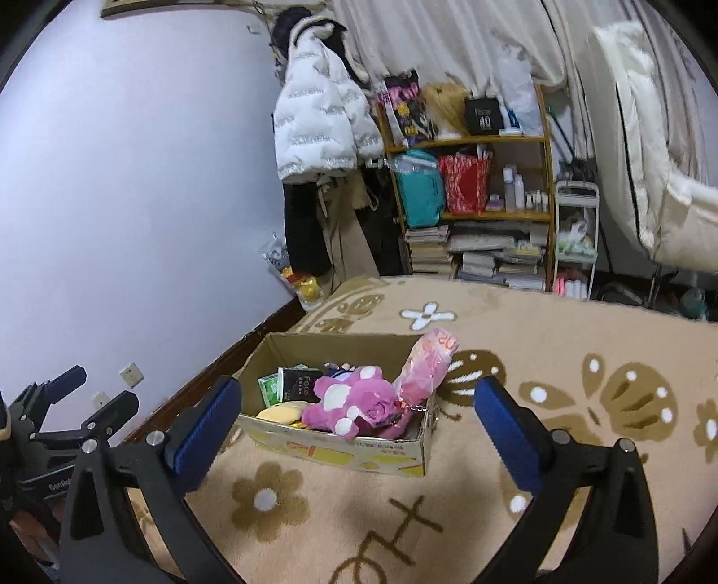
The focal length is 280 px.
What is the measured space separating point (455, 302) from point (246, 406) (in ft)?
1.47

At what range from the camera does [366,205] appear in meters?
1.26

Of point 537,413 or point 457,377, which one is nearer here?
point 537,413

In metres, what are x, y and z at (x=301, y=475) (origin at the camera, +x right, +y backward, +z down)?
(-0.076, -0.310, 0.237)

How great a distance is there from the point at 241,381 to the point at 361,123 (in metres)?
1.01

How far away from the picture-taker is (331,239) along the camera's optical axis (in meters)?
1.27

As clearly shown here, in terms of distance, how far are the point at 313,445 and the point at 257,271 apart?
1.19 m

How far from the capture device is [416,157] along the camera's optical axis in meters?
1.04

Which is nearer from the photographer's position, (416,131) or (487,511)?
(487,511)

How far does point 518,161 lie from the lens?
39.79 inches

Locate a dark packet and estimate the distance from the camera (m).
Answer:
(299, 382), 0.364 m

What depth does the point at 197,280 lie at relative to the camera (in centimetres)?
108.7

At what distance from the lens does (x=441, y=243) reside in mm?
1193

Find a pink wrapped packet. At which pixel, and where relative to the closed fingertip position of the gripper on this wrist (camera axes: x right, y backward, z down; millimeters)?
[426, 369], offset (66, -129, 33)

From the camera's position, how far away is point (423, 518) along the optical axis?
0.756 ft

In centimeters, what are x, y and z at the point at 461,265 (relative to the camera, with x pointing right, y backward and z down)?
(49.0, -123.9, -15.2)

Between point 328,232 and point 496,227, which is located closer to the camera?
point 496,227

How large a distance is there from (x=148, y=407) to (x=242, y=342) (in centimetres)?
60.0

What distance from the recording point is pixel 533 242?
1.04m

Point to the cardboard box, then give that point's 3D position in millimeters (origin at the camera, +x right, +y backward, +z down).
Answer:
[341,454], at (-18, -276, 176)
